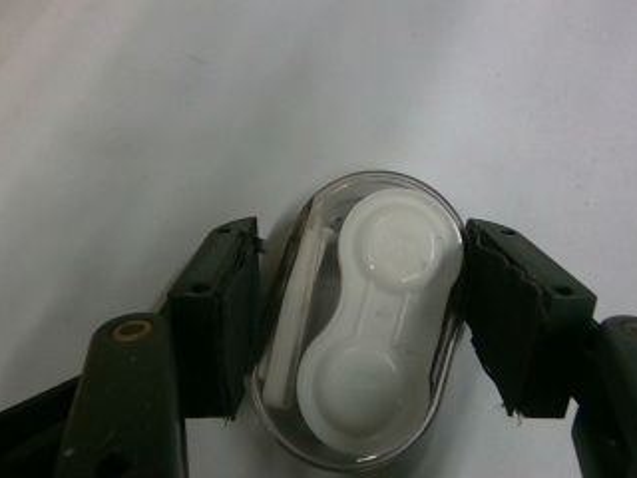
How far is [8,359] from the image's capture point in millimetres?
99

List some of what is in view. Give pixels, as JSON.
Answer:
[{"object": "small clear oval case", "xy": [367, 329]}]

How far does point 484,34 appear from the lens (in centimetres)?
12.4

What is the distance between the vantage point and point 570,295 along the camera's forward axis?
0.065m

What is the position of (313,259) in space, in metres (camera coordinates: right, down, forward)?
(-0.001, 0.004, 0.087)

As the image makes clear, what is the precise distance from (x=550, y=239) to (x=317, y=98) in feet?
0.235

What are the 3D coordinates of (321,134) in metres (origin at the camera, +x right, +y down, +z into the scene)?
(0.001, -0.028, 0.115)

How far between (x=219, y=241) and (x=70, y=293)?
46 mm

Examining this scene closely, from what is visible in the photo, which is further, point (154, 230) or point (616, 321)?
point (154, 230)

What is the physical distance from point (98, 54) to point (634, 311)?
0.156 meters

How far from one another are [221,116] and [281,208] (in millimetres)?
30

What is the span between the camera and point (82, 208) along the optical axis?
108 mm

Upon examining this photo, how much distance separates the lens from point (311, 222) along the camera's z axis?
91 millimetres

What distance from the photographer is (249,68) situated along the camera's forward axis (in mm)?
118

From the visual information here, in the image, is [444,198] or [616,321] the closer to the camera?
[616,321]

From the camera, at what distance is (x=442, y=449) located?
0.324 ft

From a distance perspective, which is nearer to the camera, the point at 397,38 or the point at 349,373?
the point at 349,373

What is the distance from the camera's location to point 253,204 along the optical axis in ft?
0.360
